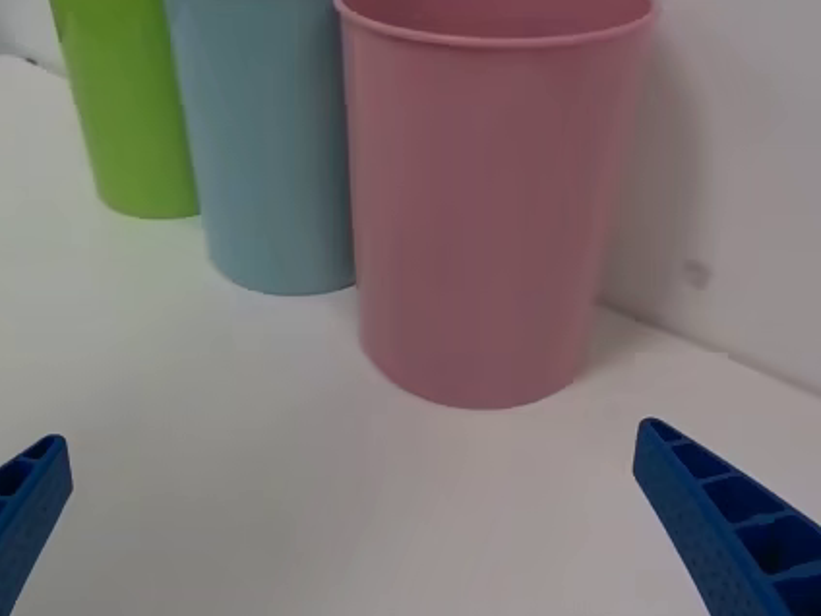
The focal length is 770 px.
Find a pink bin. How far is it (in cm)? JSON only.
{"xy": [496, 181], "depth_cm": 36.7}
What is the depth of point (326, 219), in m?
0.513
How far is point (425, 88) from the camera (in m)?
0.349
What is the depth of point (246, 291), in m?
0.558
